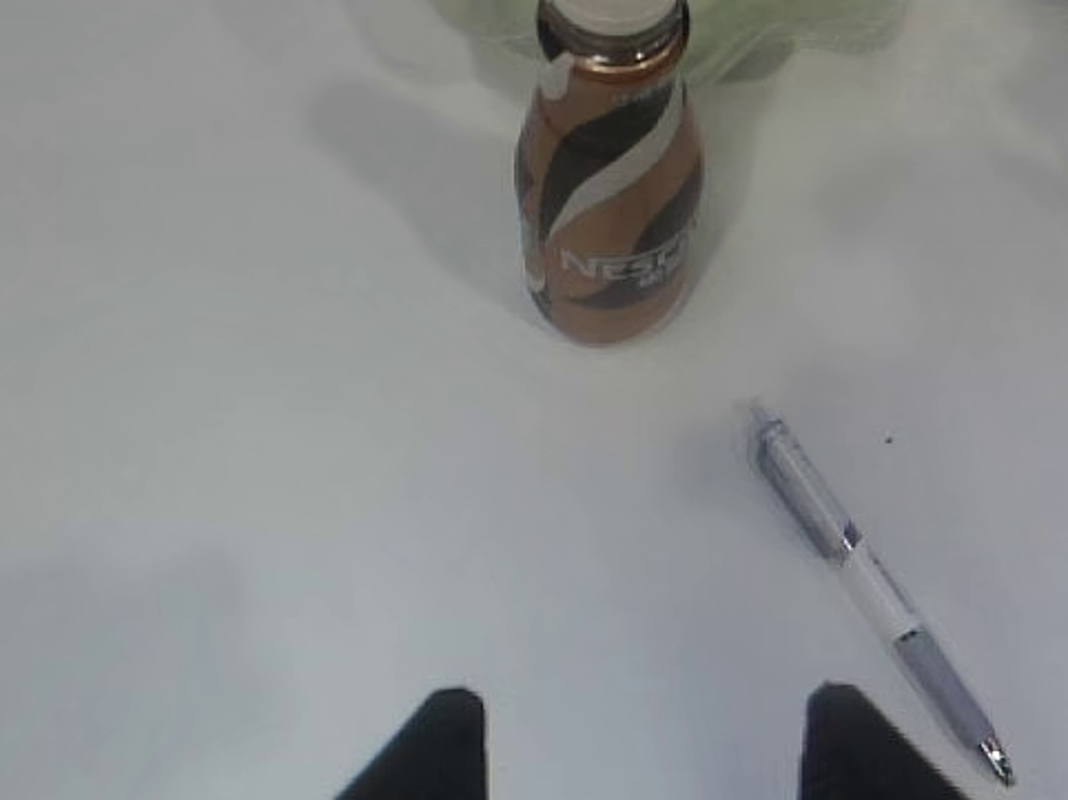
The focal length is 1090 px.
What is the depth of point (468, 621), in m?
0.358
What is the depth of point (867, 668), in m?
0.357
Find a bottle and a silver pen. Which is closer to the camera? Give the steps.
Bottle: at (610, 147), depth ≈ 28.7 cm
Silver pen: at (783, 464), depth ≈ 36.8 cm
Comparison: 28.7 < 36.8
Closer: bottle
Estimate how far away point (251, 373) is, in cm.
38.1
